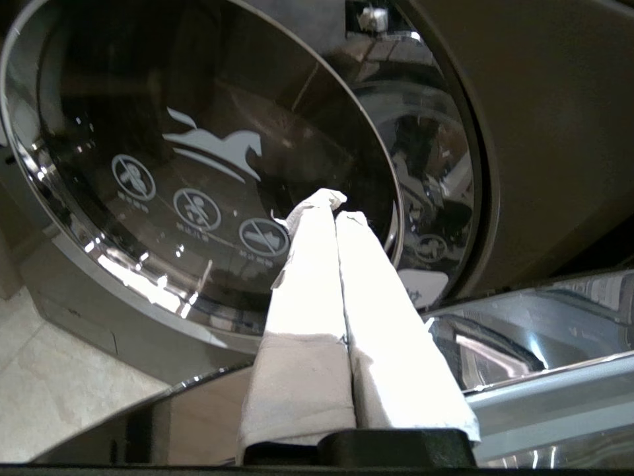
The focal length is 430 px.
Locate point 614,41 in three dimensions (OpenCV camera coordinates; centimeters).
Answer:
(16.7, -11.1, 24.9)

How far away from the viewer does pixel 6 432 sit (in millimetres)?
767

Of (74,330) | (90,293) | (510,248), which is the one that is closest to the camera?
(510,248)

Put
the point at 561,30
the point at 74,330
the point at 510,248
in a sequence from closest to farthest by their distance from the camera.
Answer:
the point at 561,30, the point at 510,248, the point at 74,330

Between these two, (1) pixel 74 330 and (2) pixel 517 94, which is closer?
(2) pixel 517 94

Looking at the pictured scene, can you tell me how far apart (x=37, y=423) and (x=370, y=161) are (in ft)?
2.760

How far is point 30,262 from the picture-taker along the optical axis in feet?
2.112

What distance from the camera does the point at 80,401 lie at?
2.750ft

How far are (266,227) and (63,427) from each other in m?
0.680

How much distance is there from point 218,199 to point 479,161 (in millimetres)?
251

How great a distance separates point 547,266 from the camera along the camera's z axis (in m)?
0.391

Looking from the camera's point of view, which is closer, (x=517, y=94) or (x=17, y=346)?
(x=517, y=94)

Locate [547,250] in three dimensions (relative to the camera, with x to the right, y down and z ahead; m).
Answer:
(0.197, 0.011, 0.376)

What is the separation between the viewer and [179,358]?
75.7 cm

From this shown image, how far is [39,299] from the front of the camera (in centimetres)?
74.9

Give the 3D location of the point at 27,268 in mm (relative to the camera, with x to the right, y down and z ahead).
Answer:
(-472, 49, 667)

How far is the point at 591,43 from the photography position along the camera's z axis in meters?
0.254

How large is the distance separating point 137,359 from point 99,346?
0.284ft

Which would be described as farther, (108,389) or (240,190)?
(108,389)

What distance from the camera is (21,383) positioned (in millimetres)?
826

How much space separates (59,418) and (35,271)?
34.2 centimetres

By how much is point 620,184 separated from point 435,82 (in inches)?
6.17

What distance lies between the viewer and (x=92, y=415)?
82.6 centimetres
